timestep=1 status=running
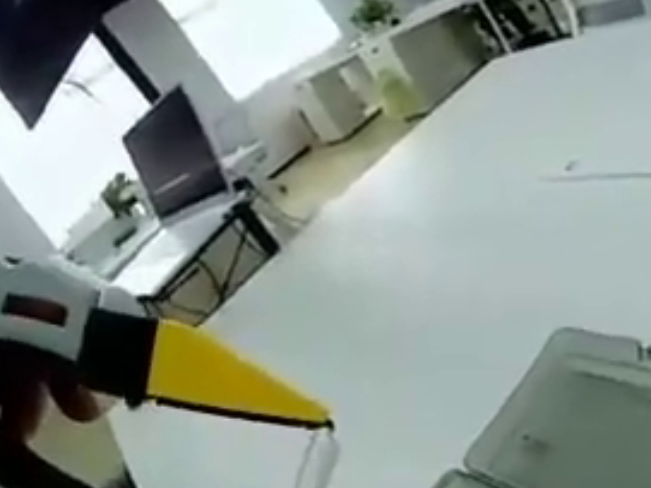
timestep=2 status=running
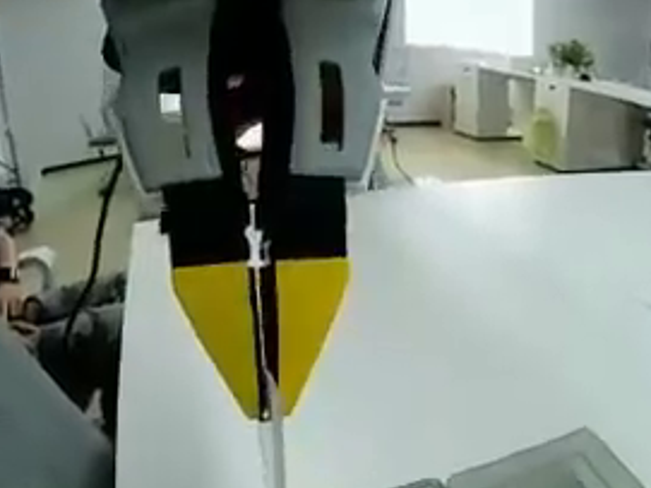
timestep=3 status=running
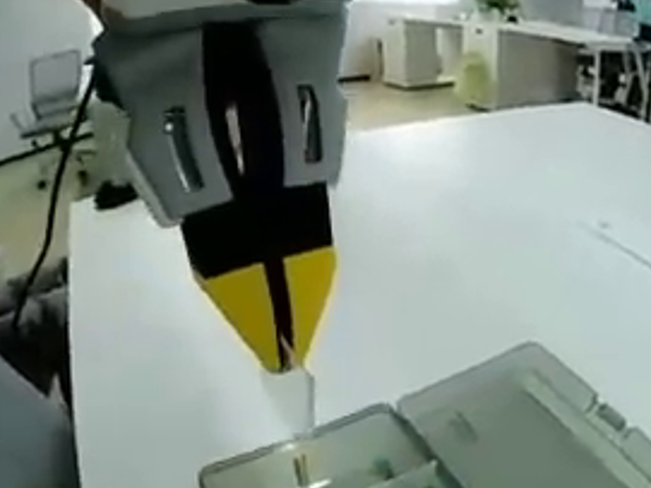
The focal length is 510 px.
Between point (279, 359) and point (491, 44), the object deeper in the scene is point (491, 44).
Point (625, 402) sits 32 cm from the camera.
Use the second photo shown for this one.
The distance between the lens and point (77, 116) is 400 cm.
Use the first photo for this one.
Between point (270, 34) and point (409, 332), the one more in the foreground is point (409, 332).
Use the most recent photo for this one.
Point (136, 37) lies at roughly 14 cm from the camera.
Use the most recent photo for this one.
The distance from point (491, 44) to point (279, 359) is 412 cm.
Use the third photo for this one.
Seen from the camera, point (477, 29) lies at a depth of 383 cm.
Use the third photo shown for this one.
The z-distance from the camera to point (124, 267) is 54 cm.
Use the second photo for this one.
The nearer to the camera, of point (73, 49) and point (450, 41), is point (73, 49).
